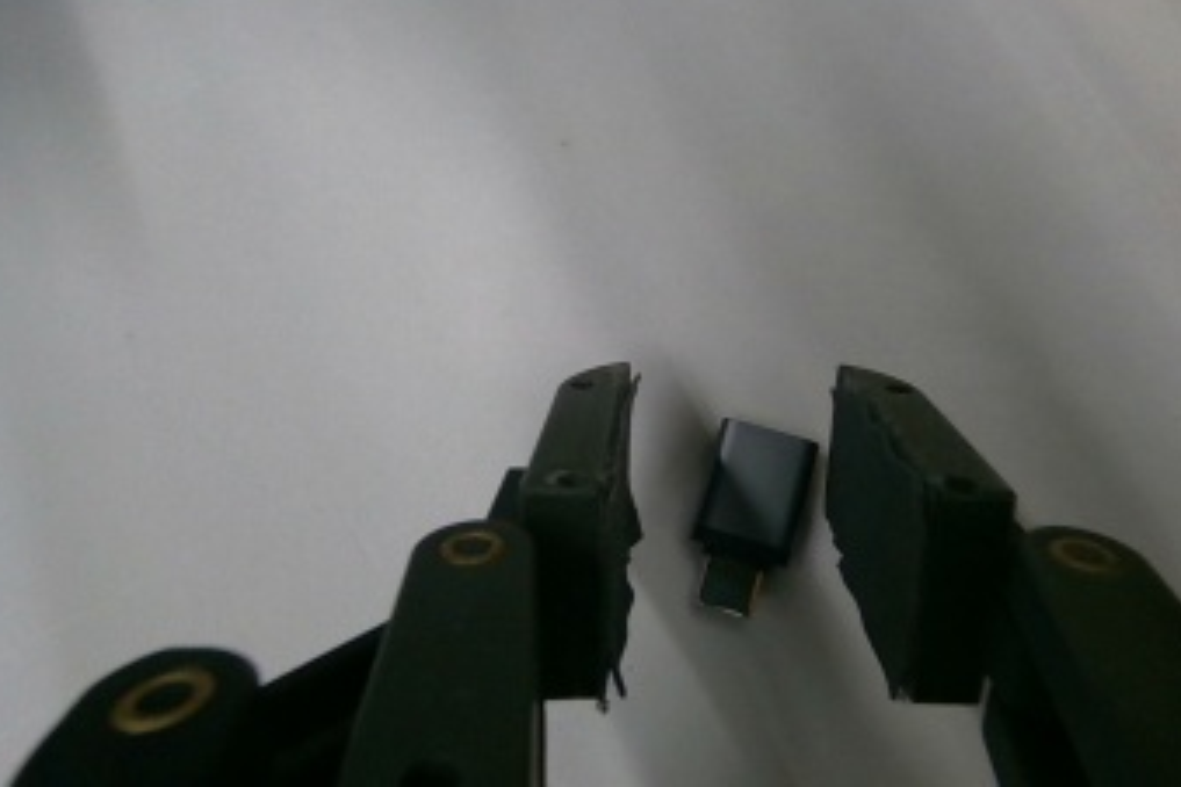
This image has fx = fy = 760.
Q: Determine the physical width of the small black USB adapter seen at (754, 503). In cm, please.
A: Looks like 1.3 centimeters.
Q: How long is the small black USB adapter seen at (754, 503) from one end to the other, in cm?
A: 2.7 centimeters end to end.
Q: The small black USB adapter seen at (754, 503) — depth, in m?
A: Approximately 0.107 meters.
